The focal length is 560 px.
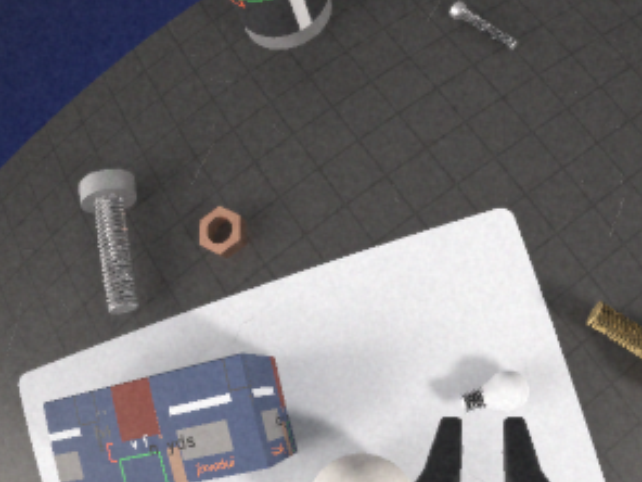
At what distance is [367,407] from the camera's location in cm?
30.5

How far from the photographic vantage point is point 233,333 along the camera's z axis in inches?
13.05

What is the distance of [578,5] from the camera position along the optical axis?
1.113ft

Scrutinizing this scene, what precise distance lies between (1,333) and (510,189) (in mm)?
369

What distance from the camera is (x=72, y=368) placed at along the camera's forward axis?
0.350 m

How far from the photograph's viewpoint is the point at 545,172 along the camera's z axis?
31.6cm

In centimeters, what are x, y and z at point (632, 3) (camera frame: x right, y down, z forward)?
(21.1, -17.8, 33.2)

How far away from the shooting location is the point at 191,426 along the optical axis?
0.868 feet

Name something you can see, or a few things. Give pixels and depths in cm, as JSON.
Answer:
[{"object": "box", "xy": [170, 428], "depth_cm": 26.7}, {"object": "bulb", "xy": [499, 394], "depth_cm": 27.2}]

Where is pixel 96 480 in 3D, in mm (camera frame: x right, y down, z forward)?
(-128, 122, 269)

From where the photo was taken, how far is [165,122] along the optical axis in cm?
37.7

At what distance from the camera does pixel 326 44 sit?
0.366 metres
